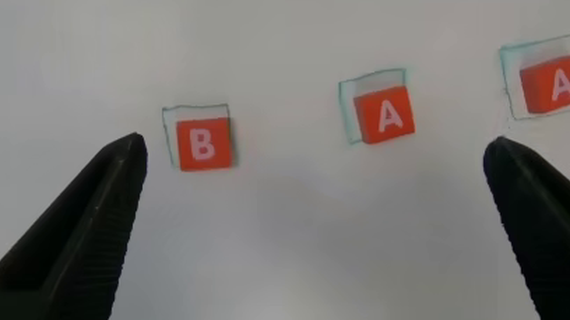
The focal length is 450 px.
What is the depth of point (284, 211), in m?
0.287
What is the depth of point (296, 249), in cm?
29.2
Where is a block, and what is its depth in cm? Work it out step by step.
Pixel: (551, 78)
Endpoints: (545, 61), (559, 108)
Size in the image = sqrt((559 - 545)^2 + (108 - 61)^2) = 49 px
Physical size: about 3.1 cm
Depth = focal length * physical size / size in the image = 450 * 3.1 / 49 = 28.5 cm
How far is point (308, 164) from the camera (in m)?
0.284
